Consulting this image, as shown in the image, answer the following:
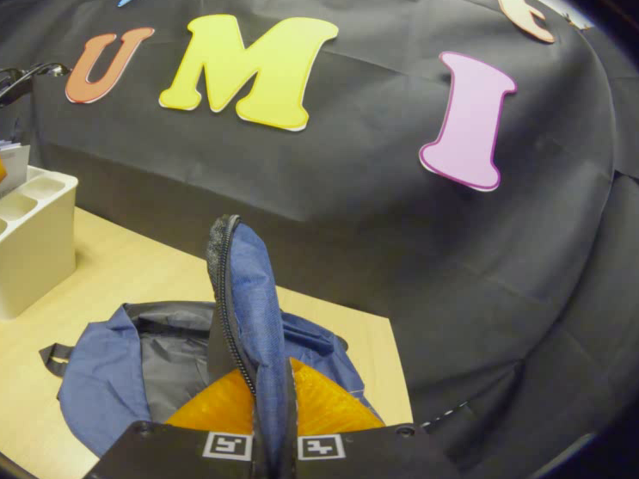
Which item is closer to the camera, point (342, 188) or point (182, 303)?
point (182, 303)

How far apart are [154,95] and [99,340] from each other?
0.61 meters

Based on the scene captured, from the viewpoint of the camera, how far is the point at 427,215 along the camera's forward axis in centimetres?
50.0

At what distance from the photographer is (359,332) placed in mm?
547

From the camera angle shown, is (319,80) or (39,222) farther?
(319,80)

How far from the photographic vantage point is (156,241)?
0.61m

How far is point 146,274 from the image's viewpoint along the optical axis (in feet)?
1.56

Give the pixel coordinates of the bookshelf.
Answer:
(19,242)

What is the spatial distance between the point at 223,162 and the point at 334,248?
0.976 ft

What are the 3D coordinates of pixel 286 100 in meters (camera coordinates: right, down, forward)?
(-0.051, -0.307, 0.486)

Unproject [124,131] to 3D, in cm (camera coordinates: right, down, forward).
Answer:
(-46.3, -32.3, 53.1)

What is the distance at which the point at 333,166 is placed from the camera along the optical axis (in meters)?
0.50

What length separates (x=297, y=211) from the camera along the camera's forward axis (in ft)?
1.74

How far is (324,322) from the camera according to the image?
54.5cm

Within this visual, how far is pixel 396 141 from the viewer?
1.533 feet

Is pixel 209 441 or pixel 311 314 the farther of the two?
pixel 311 314

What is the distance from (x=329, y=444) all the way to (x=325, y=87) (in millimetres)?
567

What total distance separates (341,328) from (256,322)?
44.8 centimetres
